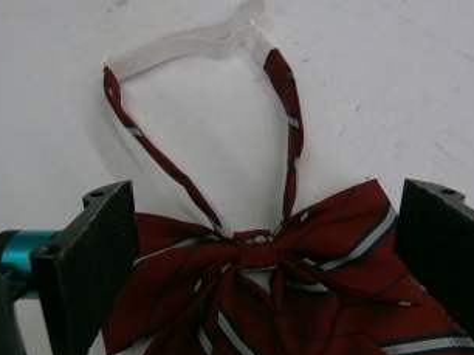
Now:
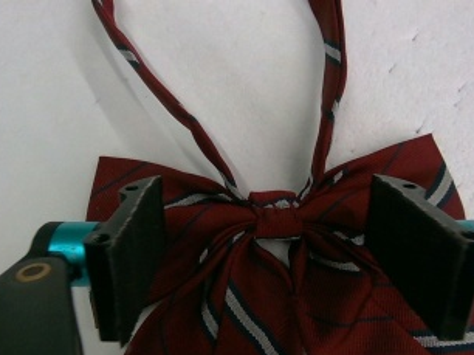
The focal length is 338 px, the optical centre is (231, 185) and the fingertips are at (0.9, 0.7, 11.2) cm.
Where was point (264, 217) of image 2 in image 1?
[246, 250]
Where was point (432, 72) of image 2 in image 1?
[373, 132]
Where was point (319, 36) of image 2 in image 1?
[283, 110]
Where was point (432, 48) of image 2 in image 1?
[371, 115]
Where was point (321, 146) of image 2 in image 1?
[288, 192]
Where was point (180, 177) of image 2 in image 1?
[176, 224]
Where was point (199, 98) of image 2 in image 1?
[190, 161]
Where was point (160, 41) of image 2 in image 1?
[157, 119]
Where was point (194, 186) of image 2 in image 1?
[188, 231]
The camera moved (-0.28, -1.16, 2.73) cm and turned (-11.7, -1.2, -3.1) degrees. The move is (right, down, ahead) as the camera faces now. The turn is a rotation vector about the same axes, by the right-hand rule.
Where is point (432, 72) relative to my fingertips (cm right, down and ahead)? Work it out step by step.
In image 1: (373, 132)
Lens distortion: small
Corrected for the turn = (373, 132) rotated by (11.7, 1.2, 3.1) degrees = (394, 66)
Parallax in x = 394 − 432 = -38 px
Pixels from centre = 394 − 231 = 163 px
Depth = (focal length × move right − pixels from centre × move ahead) ÷ parallax = (338 × (-0.28) − 163 × 2.73) ÷ (-38) = (-94.64 − 444.99) ÷ (-38) = -539.63 ÷ (-38) = 14.2 cm
Right of the camera ≈ 8.6 cm
Down from the camera ≈ -4.8 cm
From the fingertips = (right, down, depth) − fingertips = (8.6, -4.8, 14.2) − (0.9, 0.7, 11.2) = (7.7, -5.5, 3.0) cm
Between the fingers? no
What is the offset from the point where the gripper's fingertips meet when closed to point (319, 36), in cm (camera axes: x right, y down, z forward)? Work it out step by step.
In image 1: (283, 110)
Lens distortion: small
Corrected for the turn = (283, 110) rotated by (11.7, 1.2, 3.1) degrees = (300, 36)
Parallax in x = 300 − 319 = -19 px
Pixels from centre = 300 − 231 = 69 px
Depth = (focal length × move right − pixels from centre × move ahead) ÷ parallax = (338 × (-0.28) − 69 × 2.73) ÷ (-19) = (-94.64 − 188.37) ÷ (-19) = -283.01 ÷ (-19) = 14.9 cm
Right of the camera = (x − centre x) × depth ÷ focal length = (319 − 231) × 14.9 ÷ 338 = 3.9 cm
Down from the camera = (y − centre y) × depth ÷ focal length = (36 − 185) × 14.9 ÷ 338 = -6.6 cm
From the fingertips = (right, down, depth) − fingertips = (3.9, -6.6, 14.9) − (0.9, 0.7, 11.2) = (3.0, -7.3, 3.7) cm
Between the fingers? no
